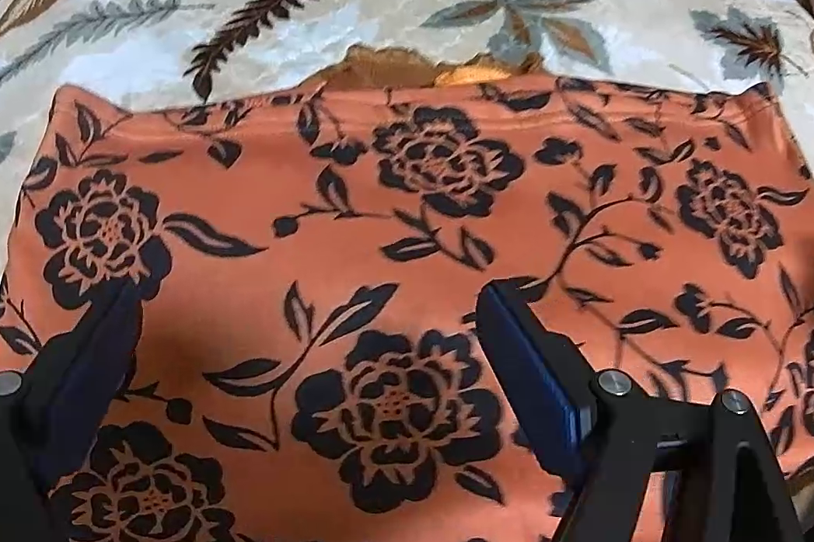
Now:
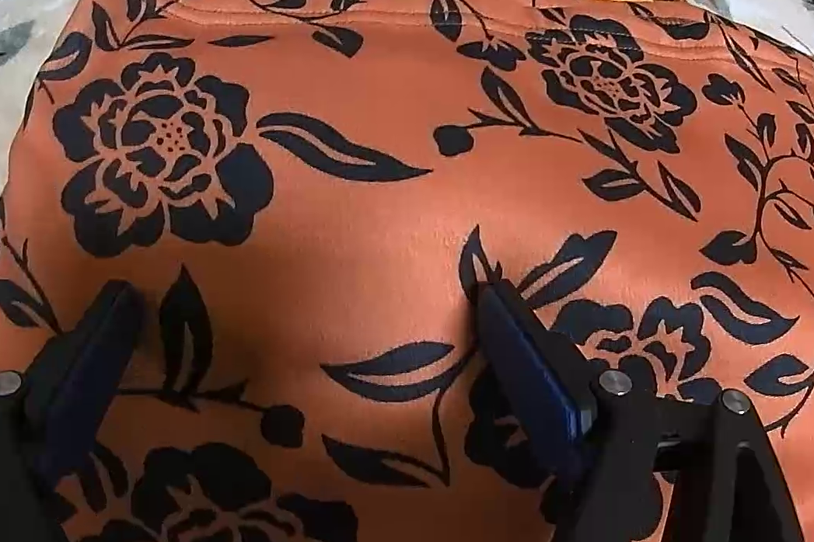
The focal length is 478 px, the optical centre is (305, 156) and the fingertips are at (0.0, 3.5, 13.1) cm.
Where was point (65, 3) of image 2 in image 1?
[38, 119]
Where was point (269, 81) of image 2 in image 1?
[173, 189]
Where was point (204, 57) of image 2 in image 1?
[132, 171]
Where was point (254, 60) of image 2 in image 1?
[166, 173]
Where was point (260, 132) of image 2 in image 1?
[164, 227]
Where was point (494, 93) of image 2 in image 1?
[325, 188]
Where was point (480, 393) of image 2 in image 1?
[302, 394]
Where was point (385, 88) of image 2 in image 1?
[248, 190]
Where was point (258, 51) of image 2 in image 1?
[169, 165]
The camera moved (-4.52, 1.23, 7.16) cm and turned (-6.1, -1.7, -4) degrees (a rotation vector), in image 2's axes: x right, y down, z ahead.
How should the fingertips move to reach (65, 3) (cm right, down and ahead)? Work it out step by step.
In image 1: (38, 119)
Lens distortion: too large to triangulate
Estimated depth ~ 24.1 cm
Right of the camera ~ -13.8 cm
Down from the camera ~ -8.9 cm
Offset = (right, down, depth) - fingertips = (-13.8, -8.9, 24.1) - (0.0, 3.5, 13.1) = (-13.8, -12.4, 11.0) cm
Between the fingers? no
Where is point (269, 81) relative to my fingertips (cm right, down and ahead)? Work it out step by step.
In image 1: (173, 189)
Lens distortion: small
Without the rotation = (173, 189) rotated by (6.1, 1.7, 4) degrees = (188, 129)
Shift in x = 188 - 269 = -81 px
Pixels from centre = 188 - 305 = -117 px
Depth = (focal length * move right - pixels from centre * move ahead) / shift = (478 * (-4.52) - (-117) * 7.16) / (-81) = (-2160.56 - (-837.72)) / (-81) = -1322.84 / (-81) = 16.3 cm
Right of the camera = (x - centre x) * depth / focal length = (269 - 305) * 16.3 / 478 = -1.2 cm
Down from the camera = (y - centre y) * depth / focal length = (81 - 156) * 16.3 / 478 = -2.6 cm
Offset = (right, down, depth) - fingertips = (-1.2, -2.6, 16.3) - (0.0, 3.5, 13.1) = (-1.2, -6.1, 3.2) cm
Between the fingers? no
